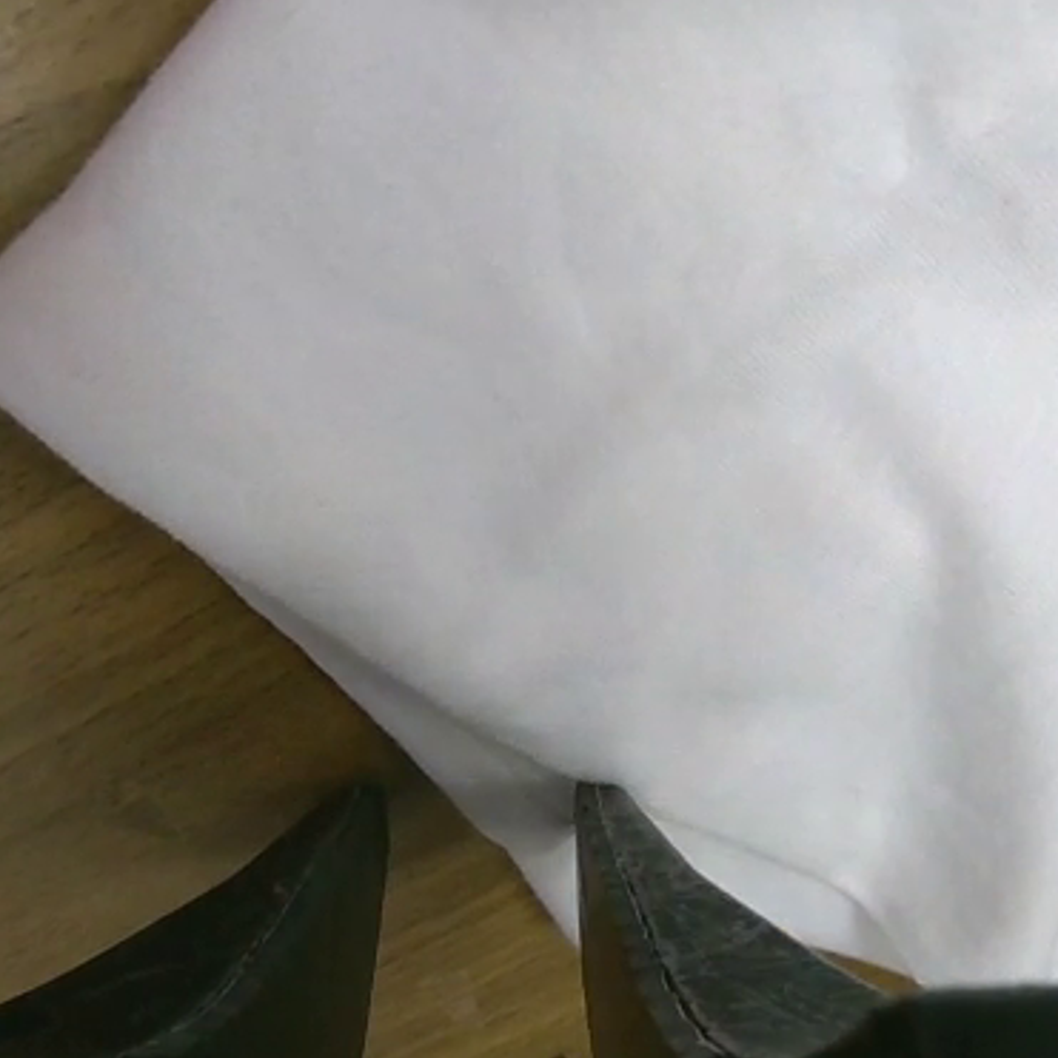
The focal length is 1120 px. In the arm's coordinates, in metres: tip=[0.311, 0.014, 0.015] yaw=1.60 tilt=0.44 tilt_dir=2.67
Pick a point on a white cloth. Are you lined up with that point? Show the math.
White cloth: pixel (788, 409)
Where the gripper would land: (474, 793)
Gap right in the picture ≈ 0.039 m
Gap up in the picture ≈ 0.050 m
Picture right, in the arm's axes = (cos(yaw), sin(yaw)) = (cos(1.60), sin(1.60)) = (-0.029, 1.000)
Picture up, in the arm's axes = (-sin(yaw), cos(yaw)) = (-1.000, -0.029)
Move = gap right × picture right + gap up × picture up = 0.039 × (-0.029, 1.000) + 0.050 × (-1.000, -0.029) = (-0.051, 0.038) m
New position = tip + move = (0.311, 0.014) + (-0.051, 0.038) = (0.260, 0.052) m
Distance to move = √((-0.051)² + 0.038²) = 0.064 m
Lined up (within 0.02 m)? 0.064 ≥ 0.02, so no
